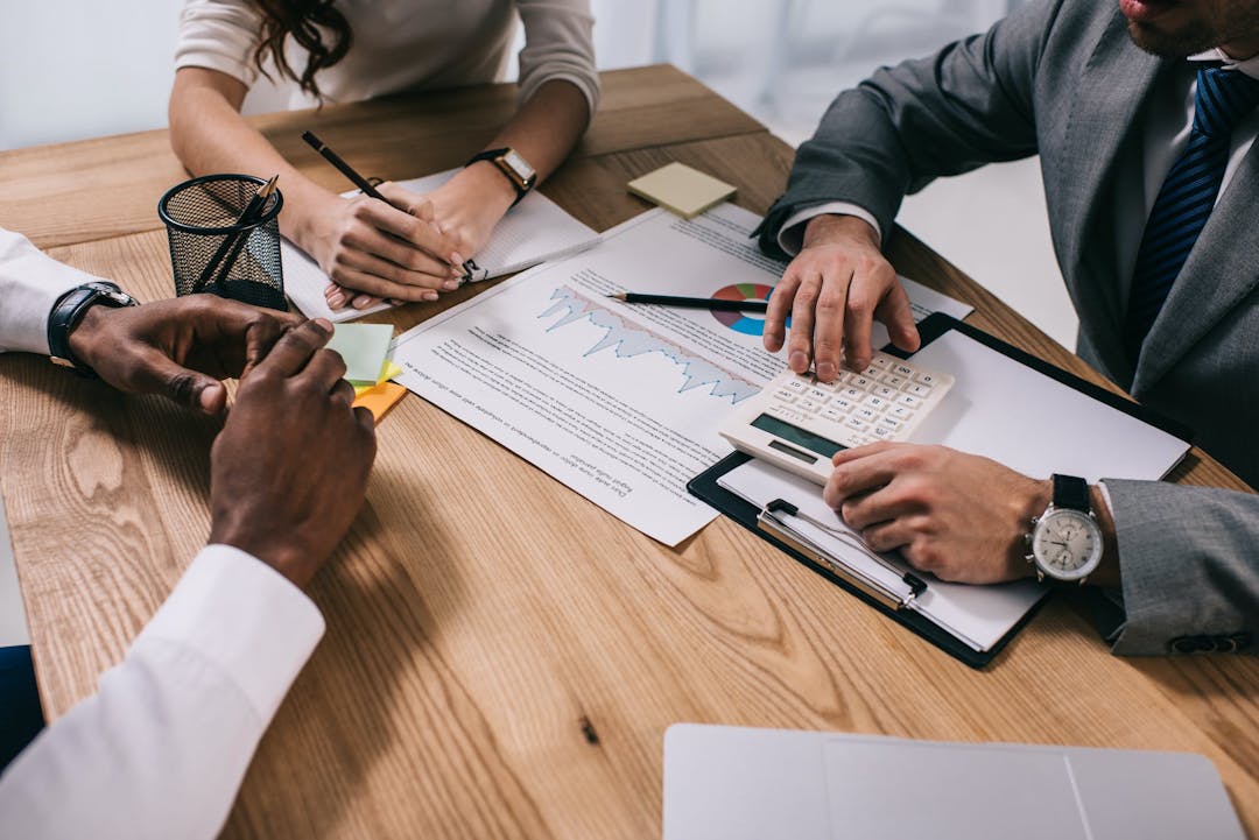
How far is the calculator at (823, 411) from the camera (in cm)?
79.8
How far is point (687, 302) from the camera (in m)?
0.960
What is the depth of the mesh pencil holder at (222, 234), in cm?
84.8
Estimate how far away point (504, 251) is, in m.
1.032
